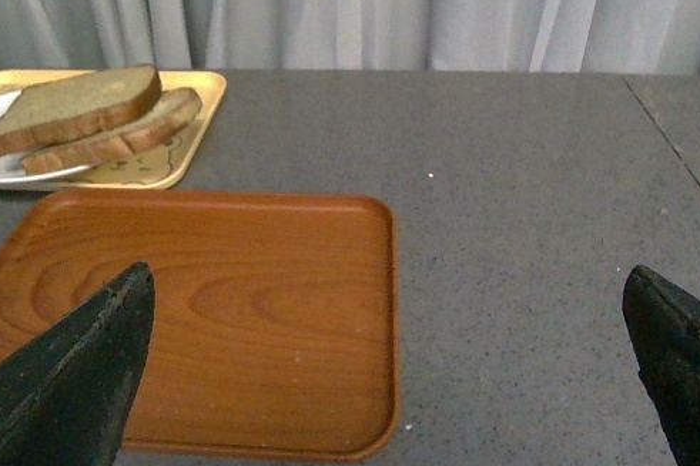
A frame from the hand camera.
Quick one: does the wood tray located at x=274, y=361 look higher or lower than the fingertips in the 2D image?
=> Lower
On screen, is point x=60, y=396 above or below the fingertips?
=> Below
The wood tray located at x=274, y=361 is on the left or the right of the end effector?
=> Left
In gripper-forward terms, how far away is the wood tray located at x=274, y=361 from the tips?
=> Roughly 17.3cm
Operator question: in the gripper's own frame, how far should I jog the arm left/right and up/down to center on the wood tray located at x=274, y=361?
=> 5.2cm left / 22.9cm down
